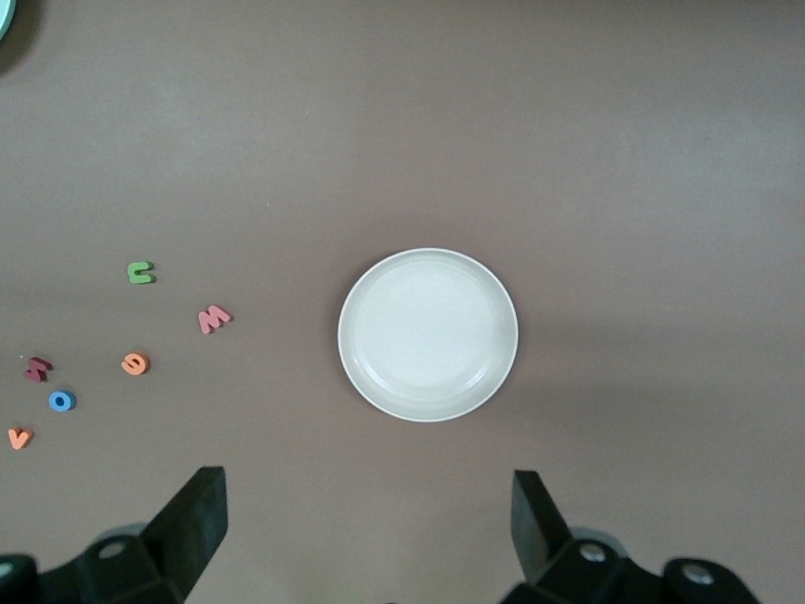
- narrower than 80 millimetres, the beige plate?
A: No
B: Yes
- A
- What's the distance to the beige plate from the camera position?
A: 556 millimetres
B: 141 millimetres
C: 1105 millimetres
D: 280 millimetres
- A
